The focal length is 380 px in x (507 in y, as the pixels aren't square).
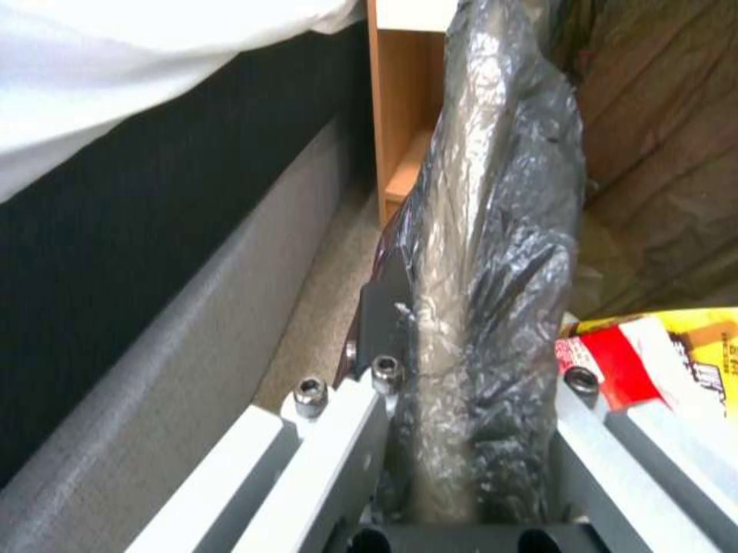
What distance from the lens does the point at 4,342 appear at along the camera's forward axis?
0.787 feet

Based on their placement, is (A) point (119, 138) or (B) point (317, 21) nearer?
(A) point (119, 138)

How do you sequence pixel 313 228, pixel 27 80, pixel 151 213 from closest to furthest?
1. pixel 27 80
2. pixel 151 213
3. pixel 313 228

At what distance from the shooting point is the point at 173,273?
0.348 meters

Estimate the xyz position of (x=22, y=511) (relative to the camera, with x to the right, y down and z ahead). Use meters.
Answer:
(-0.243, 0.121, 0.259)

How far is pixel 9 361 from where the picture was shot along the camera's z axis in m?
0.245

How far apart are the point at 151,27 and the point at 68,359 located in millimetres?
195

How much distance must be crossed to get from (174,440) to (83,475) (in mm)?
95

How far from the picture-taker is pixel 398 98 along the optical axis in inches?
25.82

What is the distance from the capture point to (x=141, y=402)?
325 mm

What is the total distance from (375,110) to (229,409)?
40.1 centimetres

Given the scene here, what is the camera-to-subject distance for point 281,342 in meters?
0.579

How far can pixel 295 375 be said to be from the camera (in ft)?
1.804

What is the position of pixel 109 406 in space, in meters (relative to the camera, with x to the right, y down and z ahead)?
(-0.214, 0.078, 0.305)

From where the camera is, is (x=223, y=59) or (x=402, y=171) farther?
(x=402, y=171)

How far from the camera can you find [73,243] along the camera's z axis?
261mm

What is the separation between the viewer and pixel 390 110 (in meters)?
0.635

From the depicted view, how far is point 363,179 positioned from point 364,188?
2.5cm

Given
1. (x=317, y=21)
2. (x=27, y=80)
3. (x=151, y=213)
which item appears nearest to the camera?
(x=27, y=80)

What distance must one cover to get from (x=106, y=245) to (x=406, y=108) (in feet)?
1.790

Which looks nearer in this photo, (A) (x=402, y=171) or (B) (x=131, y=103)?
(B) (x=131, y=103)

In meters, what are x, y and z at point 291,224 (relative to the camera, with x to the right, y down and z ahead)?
(-0.112, -0.063, 0.550)

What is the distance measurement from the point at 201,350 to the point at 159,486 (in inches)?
4.20
